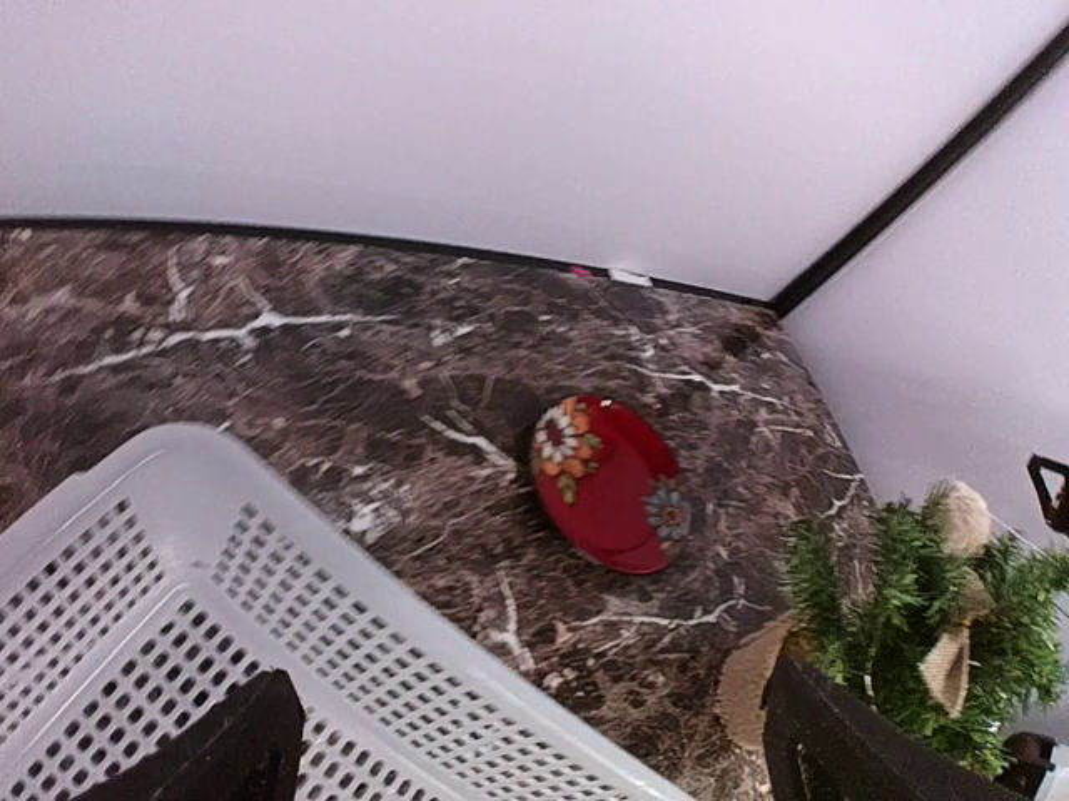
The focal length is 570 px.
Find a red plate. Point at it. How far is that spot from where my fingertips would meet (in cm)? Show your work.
Where the fingertips would meet: at (534, 706), depth ≈ 9.2 cm
Red plate: at (607, 471), depth ≈ 46.0 cm
Forward = object depth − fingertip depth = 46.0 − 9.2 = 36.8 cm
Right of the fingertips ≈ 6.8 cm
Down from the fingertips ≈ 0.1 cm
Total distance = √(forward² + right² + down²) = √(36.8² + 6.8² + 0.1²) = 37.4 cm
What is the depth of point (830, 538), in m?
0.60
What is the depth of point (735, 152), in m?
0.56
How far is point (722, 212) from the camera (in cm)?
64.3
